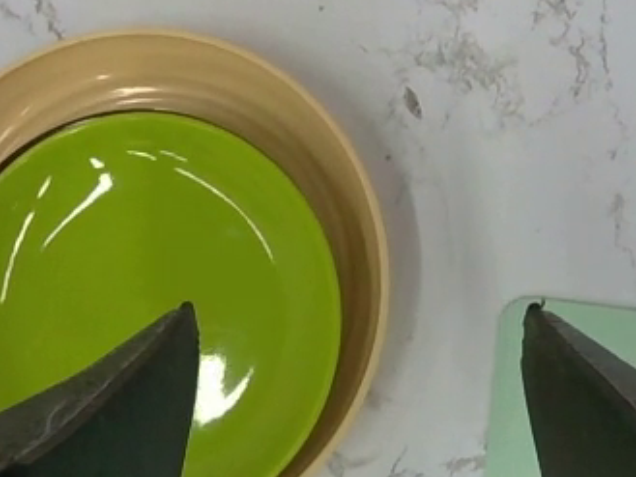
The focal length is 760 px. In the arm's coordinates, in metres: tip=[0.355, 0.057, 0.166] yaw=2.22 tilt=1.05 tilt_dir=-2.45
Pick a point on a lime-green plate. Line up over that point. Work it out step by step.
Lime-green plate: pixel (128, 217)
Where the gripper would land: (393, 346)
Gap right in the image ≈ -0.100 m
Gap up in the image ≈ 0.049 m
Image right, in the arm's axes = (cos(yaw), sin(yaw)) = (cos(2.22), sin(2.22)) = (-0.605, 0.797)
Image up, in the arm's axes = (-sin(yaw), cos(yaw)) = (-0.797, -0.605)
Move = gap right * image right + gap up * image up = -0.100 * (-0.605, 0.797) + 0.049 * (-0.797, -0.605) = (0.021, -0.109) m
Goal = tip + move = (0.355, 0.057) + (0.021, -0.109) = (0.376, -0.052) m
Distance to move = sqrt(0.021^2 + (-0.109)^2) = 0.111 m
Lined up before the move (within 0.02 m)? 0.111 >= 0.02, so no
